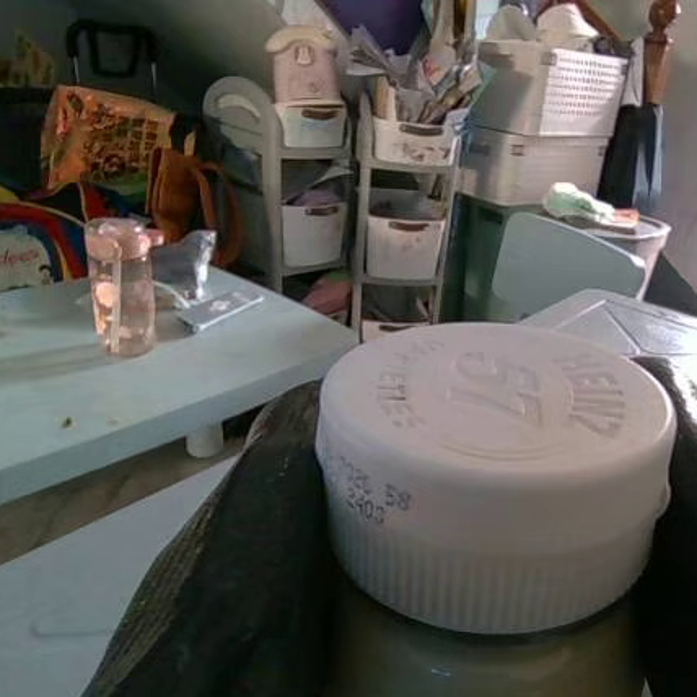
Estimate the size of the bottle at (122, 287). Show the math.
Actual span ~ 18.3 cm
Edge pixels: (122, 219), (122, 355)
Apparent span = 355 - 219 = 136 px
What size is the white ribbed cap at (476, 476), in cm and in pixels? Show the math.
Actual span ~ 3.4 cm
Edge pixels: (322, 462), (667, 495)
Apparent span = sqrt((667 - 322)**2 + (495 - 462)**2) = 347 px
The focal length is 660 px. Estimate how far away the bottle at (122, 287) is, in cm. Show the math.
Depth = focal length * actual span / apparent span = 660 * 18.3 / 136 = 88.8 cm
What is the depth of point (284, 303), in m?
1.121
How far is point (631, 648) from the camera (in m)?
0.068
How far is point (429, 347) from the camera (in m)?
0.081
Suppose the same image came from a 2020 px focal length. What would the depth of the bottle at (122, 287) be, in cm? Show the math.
Depth = focal length * actual span / apparent span = 2020 * 18.3 / 136 = 271.8 cm
